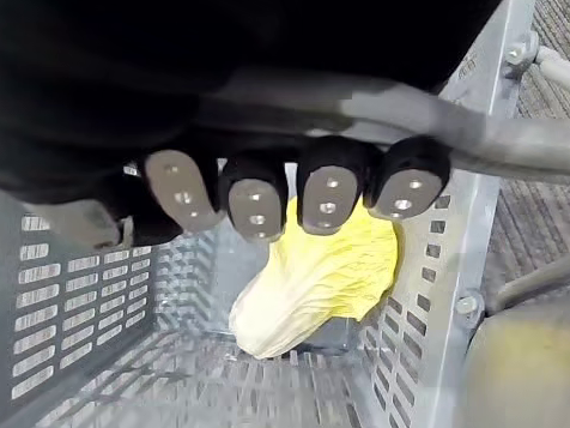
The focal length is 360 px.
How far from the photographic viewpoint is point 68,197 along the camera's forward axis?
0.073 meters

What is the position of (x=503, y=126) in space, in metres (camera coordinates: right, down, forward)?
(0.044, -0.017, 0.077)

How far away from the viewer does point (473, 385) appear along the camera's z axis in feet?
0.420

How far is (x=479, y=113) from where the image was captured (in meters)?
0.077

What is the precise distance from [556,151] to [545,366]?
0.068 m

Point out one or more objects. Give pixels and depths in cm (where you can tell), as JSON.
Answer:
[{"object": "grey basket", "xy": [59, 306], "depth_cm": 24.4}, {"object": "handle", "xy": [515, 131], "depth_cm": 7.7}, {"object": "pale yellow leafy vegetable", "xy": [311, 289]}]

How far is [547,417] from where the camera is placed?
0.328ft

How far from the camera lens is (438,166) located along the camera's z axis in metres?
0.077

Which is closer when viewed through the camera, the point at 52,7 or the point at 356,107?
the point at 52,7

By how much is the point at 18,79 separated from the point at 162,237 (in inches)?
2.23

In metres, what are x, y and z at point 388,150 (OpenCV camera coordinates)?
(0.023, -0.014, 0.083)

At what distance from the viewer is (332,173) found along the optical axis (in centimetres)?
8.0

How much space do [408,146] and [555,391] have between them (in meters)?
0.084

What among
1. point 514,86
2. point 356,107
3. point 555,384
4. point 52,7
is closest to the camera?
point 52,7

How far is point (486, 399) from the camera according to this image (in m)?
0.116

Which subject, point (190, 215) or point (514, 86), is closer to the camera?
point (190, 215)

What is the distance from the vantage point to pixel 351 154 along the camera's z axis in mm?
80

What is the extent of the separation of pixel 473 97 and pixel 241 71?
0.461 ft
